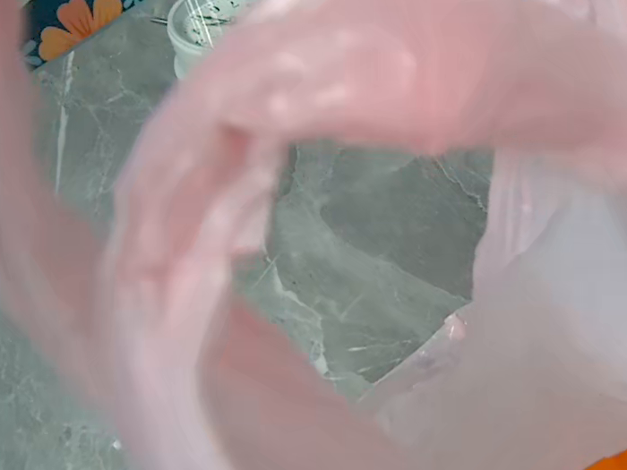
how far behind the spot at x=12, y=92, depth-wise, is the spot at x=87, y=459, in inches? approximately 12 inches
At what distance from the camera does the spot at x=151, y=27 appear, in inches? approximately 26 inches
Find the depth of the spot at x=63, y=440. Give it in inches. approximately 16 inches
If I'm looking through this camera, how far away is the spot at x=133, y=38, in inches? approximately 26 inches
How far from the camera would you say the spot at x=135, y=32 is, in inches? approximately 26 inches
